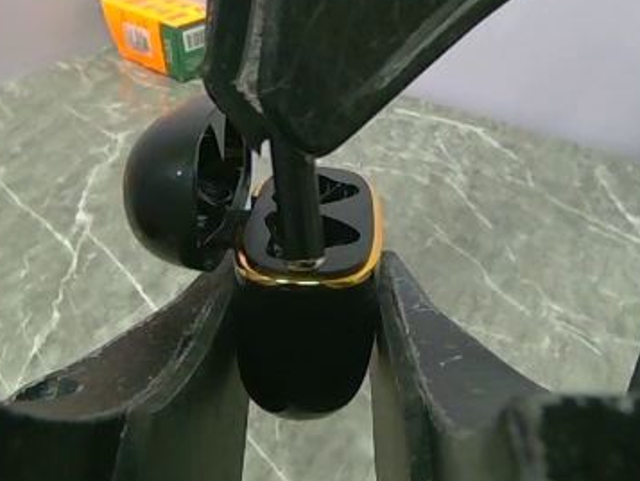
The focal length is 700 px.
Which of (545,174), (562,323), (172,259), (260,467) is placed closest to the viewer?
(172,259)

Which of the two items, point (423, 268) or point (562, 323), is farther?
point (423, 268)

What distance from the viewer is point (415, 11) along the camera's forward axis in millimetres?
92

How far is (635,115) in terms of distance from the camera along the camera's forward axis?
709 mm

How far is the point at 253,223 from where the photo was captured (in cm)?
12.0

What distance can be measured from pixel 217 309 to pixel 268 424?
0.34 metres

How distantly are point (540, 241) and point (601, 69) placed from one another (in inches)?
9.55

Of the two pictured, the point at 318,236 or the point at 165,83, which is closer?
the point at 318,236

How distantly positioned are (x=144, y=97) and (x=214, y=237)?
2.309 ft

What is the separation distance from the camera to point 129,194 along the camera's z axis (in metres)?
0.10

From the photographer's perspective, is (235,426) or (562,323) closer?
(235,426)

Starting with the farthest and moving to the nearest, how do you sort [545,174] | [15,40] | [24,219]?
[15,40] > [545,174] > [24,219]

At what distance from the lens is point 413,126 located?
0.73 metres

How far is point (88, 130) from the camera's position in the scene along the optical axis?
0.71 meters

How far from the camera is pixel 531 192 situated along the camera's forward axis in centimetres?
63.3

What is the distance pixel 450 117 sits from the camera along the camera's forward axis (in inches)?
29.60

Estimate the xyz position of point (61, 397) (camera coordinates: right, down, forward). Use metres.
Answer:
(-0.026, 0.016, 0.074)

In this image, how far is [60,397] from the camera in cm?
7.4

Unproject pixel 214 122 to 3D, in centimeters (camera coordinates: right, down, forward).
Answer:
(-1.6, -1.8, 10.9)

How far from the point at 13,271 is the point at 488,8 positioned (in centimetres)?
51.0

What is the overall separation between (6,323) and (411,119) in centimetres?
44.4

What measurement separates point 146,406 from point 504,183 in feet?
2.00

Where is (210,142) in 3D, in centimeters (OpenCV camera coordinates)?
(-1.7, -1.5, 10.8)
